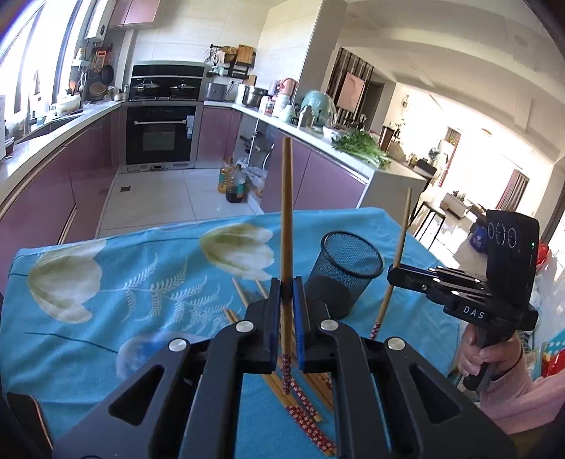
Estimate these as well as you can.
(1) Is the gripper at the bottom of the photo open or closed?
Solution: The gripper appears to be closed on a wooden stick.
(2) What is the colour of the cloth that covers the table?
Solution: The cloth that covers the table is blue.
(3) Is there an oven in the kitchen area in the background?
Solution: Yes, there is an oven in the kitchen area in the background.
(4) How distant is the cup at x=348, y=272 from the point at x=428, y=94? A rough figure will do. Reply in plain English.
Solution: In the real scene, the point at x=428, y=94 and the cup at x=348, y=272 are separated by 19 feet, point to point.
